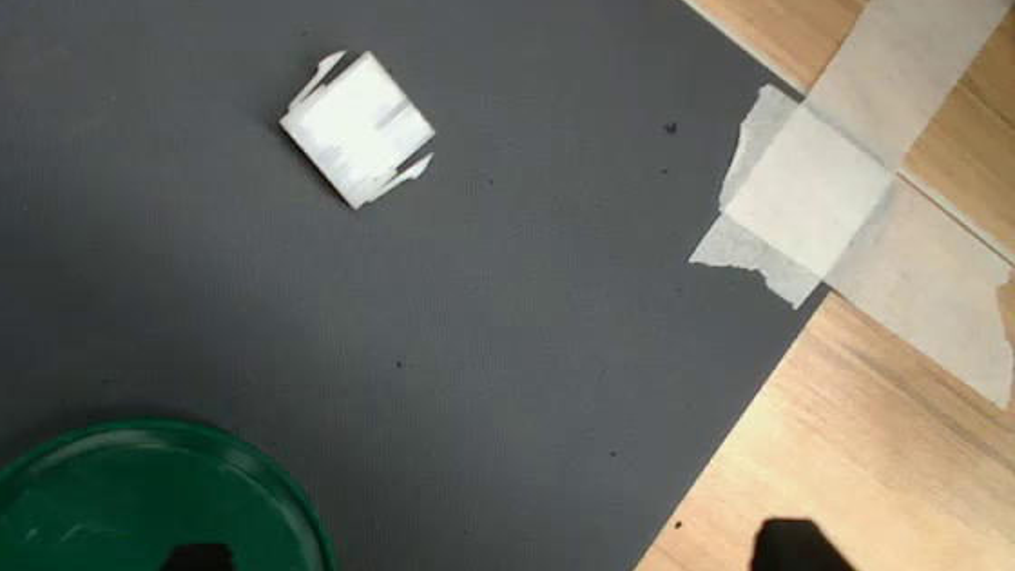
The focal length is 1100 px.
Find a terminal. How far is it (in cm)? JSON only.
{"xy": [356, 127], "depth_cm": 24.1}
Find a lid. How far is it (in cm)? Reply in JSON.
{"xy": [73, 550], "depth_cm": 24.8}
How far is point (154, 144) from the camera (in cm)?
24.2
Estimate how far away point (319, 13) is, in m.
0.243
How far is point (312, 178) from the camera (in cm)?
24.7
